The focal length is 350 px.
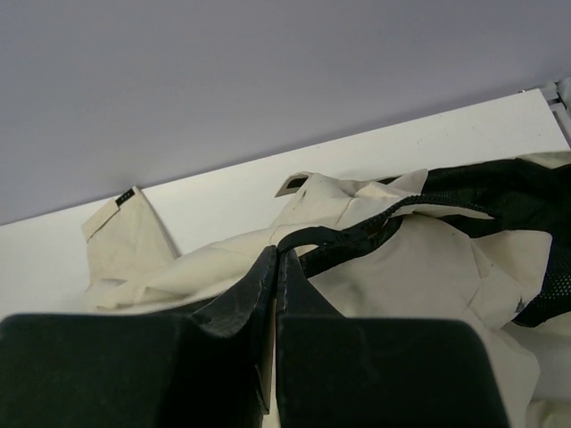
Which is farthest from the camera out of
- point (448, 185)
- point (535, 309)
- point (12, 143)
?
point (12, 143)

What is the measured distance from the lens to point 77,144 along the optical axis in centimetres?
48.8

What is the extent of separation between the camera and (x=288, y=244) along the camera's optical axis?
143 millimetres

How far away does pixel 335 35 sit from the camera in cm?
34.8

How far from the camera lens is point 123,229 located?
0.560m

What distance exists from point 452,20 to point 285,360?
0.398 m

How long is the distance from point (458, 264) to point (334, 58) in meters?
0.244

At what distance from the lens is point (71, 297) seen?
55.1 centimetres

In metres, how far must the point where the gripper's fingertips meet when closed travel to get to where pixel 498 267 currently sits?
0.267

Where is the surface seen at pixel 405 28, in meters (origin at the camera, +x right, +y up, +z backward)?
(0.112, 0.182, -0.345)

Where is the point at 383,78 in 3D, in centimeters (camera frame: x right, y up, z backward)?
(10.5, 15.4, -40.4)

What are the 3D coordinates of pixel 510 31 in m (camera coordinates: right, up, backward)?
(0.222, 0.183, -0.352)

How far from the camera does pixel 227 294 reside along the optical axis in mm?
92

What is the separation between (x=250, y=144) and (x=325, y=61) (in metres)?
0.171

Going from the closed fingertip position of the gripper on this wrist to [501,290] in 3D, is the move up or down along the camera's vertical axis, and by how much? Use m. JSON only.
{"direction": "down", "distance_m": 0.053}

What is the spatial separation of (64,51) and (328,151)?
324 millimetres

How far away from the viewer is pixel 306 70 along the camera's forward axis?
1.271ft

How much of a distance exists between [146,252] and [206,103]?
24.0cm

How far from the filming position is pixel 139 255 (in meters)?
0.521

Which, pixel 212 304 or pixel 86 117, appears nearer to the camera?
pixel 212 304

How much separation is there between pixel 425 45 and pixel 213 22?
0.709 ft

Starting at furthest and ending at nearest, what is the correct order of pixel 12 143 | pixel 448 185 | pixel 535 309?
pixel 12 143 > pixel 448 185 > pixel 535 309

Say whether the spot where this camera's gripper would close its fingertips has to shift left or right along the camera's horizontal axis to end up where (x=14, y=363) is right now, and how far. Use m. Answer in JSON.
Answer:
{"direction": "left", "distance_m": 0.020}

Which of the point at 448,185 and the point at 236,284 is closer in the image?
the point at 236,284

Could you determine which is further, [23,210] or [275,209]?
[23,210]

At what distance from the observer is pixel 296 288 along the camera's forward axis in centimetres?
9.6

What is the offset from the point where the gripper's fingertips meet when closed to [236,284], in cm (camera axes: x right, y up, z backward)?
(-1.1, -0.2, 4.9)
